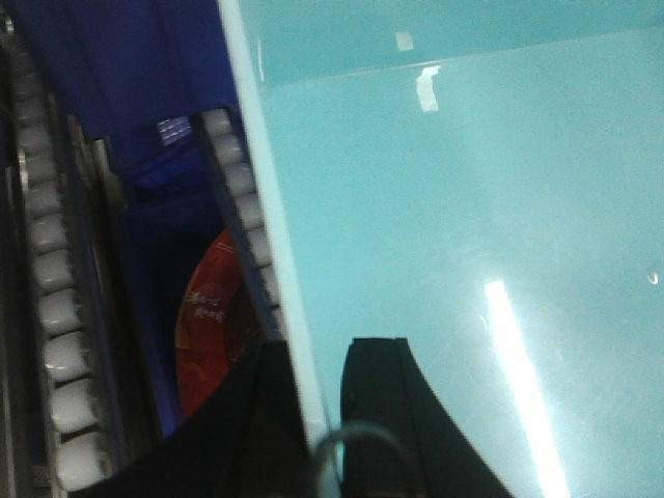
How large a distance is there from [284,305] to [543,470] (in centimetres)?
14.2

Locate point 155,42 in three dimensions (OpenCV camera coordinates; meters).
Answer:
(-0.140, -0.157, 0.440)

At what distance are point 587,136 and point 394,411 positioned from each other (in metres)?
0.192

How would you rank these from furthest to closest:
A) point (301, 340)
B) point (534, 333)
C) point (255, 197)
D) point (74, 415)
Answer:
point (255, 197) → point (74, 415) → point (534, 333) → point (301, 340)

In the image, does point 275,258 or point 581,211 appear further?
point 581,211

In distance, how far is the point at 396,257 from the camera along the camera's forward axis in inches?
8.27

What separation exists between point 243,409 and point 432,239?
0.139 metres

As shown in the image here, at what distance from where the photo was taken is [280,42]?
204 mm

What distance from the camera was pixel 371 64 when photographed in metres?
0.228

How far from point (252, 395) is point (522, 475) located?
145 millimetres

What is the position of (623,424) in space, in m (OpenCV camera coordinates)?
(0.116, 0.076, 0.198)

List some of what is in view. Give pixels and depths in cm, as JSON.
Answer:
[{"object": "pale aqua bin", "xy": [436, 206], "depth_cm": 21.5}]

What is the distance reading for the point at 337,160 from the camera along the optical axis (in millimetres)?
221

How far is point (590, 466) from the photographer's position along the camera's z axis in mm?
192

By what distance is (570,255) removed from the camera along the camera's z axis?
0.216m

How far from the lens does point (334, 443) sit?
0.279 feet

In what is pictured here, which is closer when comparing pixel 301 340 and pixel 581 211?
pixel 301 340

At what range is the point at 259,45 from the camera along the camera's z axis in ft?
0.652
